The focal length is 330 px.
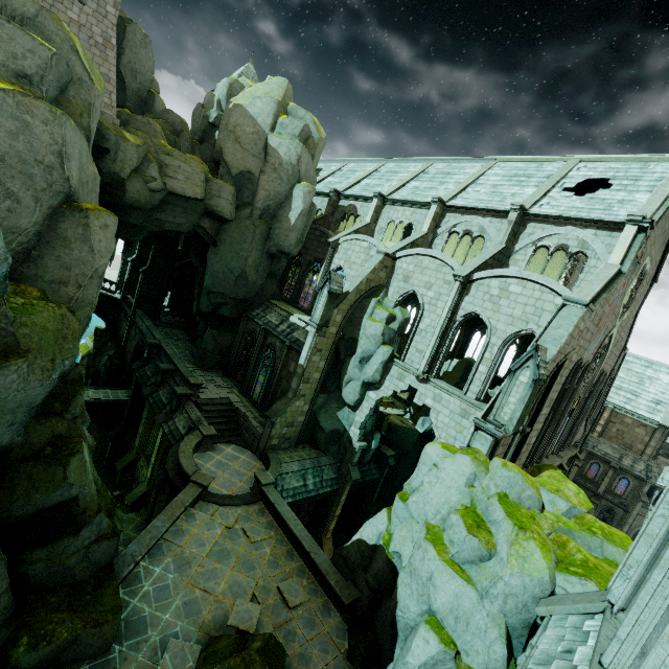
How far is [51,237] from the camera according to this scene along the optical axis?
37.3 ft

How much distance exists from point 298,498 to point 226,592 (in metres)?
8.36

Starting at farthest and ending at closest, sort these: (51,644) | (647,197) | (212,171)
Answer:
(212,171), (647,197), (51,644)

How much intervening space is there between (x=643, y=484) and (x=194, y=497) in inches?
1612

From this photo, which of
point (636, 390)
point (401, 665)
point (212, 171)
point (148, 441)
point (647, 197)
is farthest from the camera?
point (636, 390)

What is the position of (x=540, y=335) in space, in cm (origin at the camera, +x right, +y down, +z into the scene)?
(883, 2, 1431)

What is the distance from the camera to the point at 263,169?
25062 mm

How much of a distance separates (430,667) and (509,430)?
25.4 ft

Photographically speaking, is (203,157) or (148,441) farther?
(203,157)

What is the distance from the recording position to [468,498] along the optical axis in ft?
40.0

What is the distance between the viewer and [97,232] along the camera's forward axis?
11906 mm

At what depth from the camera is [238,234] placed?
25312 millimetres

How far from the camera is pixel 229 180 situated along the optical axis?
2519cm

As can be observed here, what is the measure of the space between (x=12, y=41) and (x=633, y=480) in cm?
5122

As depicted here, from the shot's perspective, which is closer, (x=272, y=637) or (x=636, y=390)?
(x=272, y=637)

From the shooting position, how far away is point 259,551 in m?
15.3

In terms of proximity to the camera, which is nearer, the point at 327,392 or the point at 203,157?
the point at 327,392

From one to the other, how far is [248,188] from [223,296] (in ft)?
28.2

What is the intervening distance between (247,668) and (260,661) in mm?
606

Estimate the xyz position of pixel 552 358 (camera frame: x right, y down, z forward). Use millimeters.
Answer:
(8796, 949, 13500)

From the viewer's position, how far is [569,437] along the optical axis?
2545cm

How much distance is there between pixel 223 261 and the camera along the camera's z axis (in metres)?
26.1

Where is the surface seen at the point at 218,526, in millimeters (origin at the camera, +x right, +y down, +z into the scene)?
(-5444, 9041, 15766)
